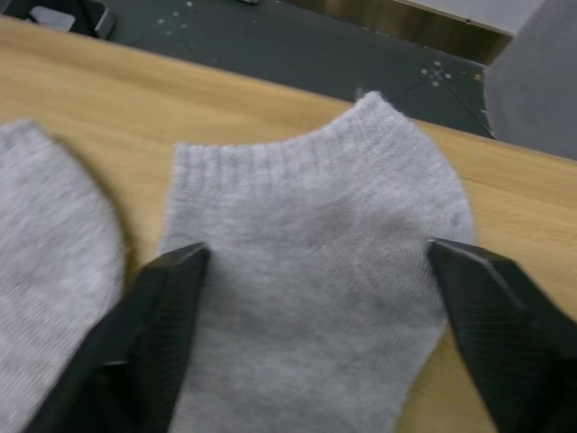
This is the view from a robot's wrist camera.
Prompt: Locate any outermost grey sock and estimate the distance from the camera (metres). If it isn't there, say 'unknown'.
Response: <315, 234>, 0.107 metres

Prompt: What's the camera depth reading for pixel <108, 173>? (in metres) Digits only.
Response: 0.119

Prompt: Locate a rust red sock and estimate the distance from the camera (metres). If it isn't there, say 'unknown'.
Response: unknown

